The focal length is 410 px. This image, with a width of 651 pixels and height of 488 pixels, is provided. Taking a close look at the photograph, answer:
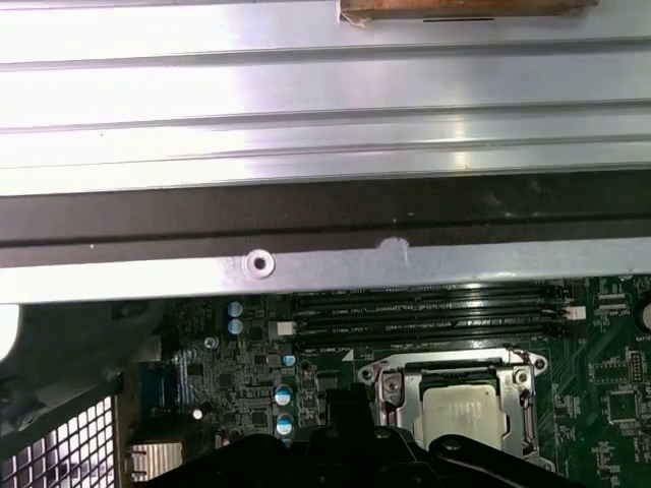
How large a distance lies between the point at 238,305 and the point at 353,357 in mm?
66

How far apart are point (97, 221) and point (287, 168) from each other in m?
0.19

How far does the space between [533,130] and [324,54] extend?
0.458 ft

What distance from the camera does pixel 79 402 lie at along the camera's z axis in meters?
0.15

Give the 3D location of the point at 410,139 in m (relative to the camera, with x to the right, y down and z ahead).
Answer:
(0.054, -0.068, 0.252)

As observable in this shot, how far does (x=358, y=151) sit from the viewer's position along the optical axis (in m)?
0.25

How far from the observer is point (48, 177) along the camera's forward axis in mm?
243

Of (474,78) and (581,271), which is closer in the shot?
(581,271)

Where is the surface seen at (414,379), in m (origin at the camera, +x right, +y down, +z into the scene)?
(0.047, 0.068, 0.208)

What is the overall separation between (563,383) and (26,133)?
34.1cm

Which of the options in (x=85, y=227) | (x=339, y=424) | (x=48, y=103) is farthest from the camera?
(x=48, y=103)

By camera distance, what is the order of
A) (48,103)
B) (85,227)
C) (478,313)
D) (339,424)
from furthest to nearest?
(48,103), (478,313), (339,424), (85,227)

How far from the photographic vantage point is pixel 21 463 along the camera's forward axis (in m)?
0.12

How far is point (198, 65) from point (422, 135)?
0.14 meters

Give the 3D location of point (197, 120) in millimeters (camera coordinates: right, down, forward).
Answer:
(-77, -78, 245)

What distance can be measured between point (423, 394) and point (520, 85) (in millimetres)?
197

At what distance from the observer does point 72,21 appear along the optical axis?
240 millimetres

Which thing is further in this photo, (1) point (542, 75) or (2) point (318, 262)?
(1) point (542, 75)

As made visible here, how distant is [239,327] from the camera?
20.7 cm

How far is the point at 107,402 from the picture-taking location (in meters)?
0.17

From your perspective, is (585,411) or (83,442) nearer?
(83,442)

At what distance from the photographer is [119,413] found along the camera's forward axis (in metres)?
0.18

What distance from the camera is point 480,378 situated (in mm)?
211
